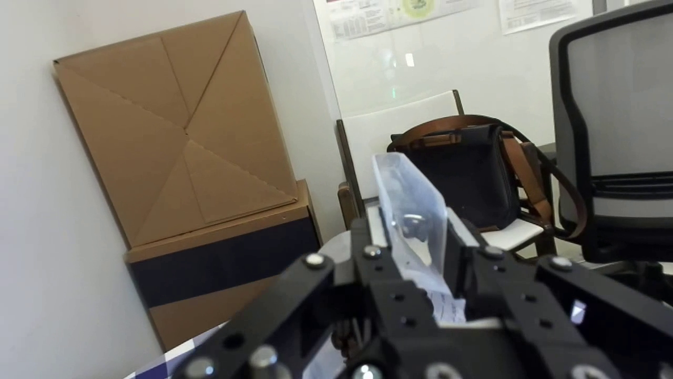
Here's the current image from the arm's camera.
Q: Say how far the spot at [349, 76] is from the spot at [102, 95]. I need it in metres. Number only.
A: 1.372
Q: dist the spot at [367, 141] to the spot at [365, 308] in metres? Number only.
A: 1.501
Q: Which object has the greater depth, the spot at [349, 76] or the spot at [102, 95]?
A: spot at [349, 76]
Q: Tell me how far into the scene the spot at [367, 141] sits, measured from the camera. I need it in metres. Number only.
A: 1.594
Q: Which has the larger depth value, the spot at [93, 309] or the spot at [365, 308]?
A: spot at [93, 309]
